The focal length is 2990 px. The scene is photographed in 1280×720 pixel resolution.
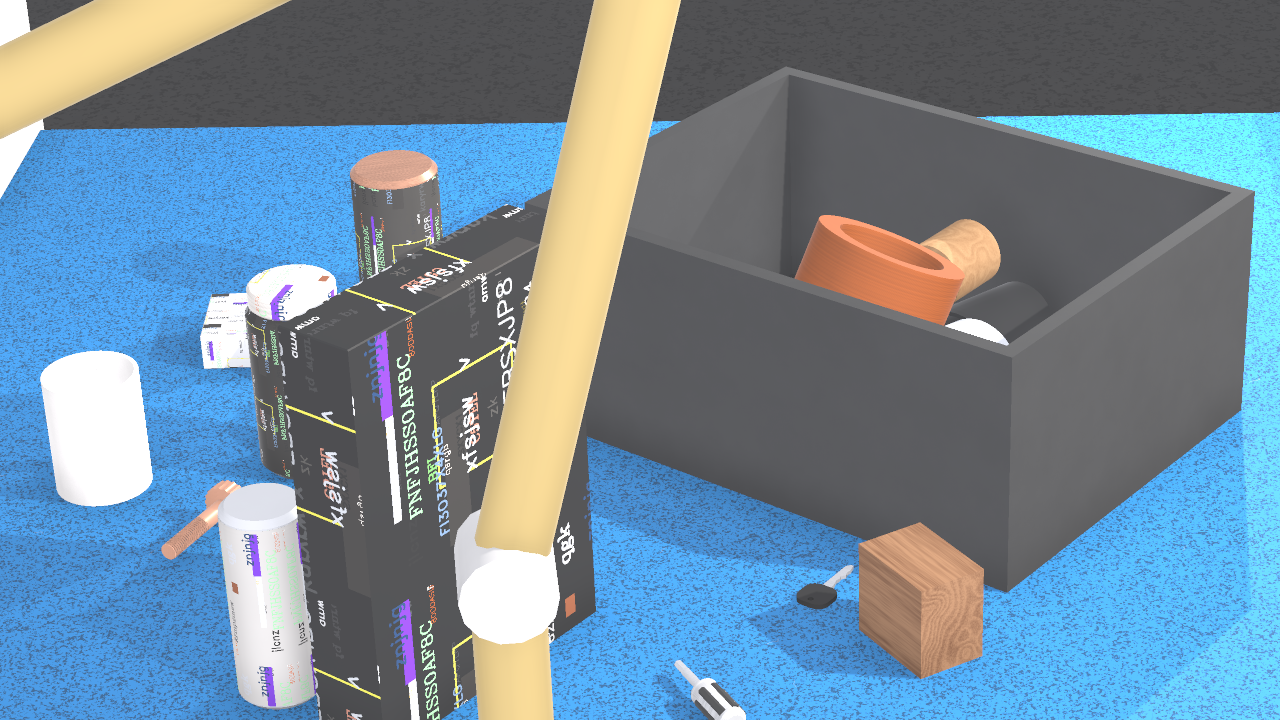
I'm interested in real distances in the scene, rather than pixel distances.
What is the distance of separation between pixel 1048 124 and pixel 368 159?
0.643m

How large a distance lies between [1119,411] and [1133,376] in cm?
2.5

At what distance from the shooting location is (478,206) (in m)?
2.473

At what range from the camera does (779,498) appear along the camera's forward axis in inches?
79.40

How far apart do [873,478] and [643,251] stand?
0.220 meters

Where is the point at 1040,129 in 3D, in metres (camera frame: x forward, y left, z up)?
(2.570, -0.344, 0.198)

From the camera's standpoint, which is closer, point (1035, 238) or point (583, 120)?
point (583, 120)

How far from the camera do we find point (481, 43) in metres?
5.104

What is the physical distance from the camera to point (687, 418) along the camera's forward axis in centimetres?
204.5

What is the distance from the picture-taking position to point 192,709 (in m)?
1.833

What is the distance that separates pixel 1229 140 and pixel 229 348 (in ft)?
2.888

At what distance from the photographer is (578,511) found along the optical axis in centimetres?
186.8

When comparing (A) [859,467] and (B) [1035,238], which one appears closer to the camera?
(A) [859,467]

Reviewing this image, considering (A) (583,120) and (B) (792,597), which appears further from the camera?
(B) (792,597)

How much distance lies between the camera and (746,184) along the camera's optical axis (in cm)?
225.0

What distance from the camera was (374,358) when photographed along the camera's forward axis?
1671 mm

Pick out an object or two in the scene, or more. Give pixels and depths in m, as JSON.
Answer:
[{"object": "mug", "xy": [96, 428], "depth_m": 2.030}, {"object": "box", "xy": [412, 466], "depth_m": 1.724}]

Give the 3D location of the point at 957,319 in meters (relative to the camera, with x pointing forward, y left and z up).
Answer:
(2.157, -0.229, 0.029)
